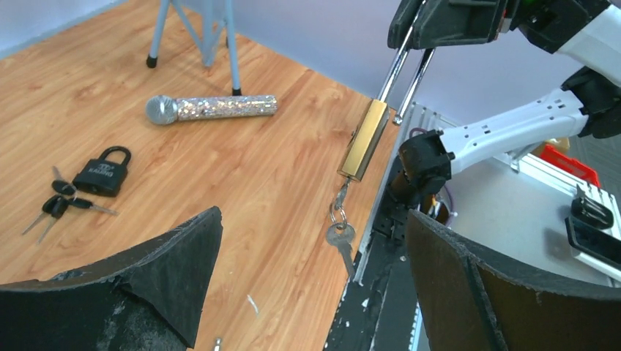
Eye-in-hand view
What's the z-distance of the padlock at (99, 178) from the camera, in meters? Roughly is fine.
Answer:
0.45 meters
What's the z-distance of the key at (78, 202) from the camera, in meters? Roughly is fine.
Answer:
0.44 meters
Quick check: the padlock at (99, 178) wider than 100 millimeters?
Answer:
No
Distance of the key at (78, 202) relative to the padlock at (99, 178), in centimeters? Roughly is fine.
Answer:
4 centimeters
